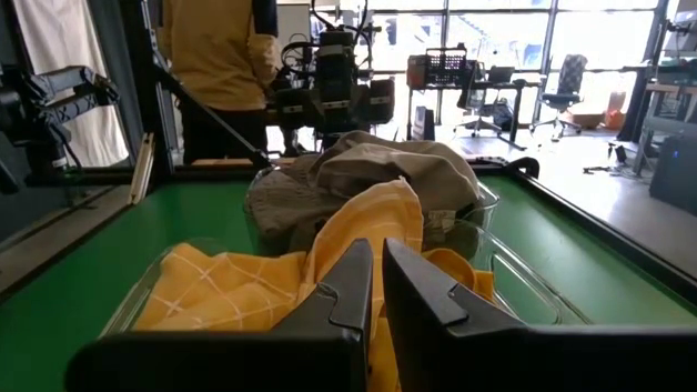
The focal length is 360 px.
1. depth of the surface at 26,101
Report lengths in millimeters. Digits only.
690
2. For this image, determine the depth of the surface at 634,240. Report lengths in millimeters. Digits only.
470
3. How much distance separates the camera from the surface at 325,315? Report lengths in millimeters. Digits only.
62
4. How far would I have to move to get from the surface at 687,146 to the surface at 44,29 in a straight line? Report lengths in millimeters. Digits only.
4987
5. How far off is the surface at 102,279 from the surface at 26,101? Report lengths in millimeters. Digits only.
505
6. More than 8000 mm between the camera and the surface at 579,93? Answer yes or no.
no
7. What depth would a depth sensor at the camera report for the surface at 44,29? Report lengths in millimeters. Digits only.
2583
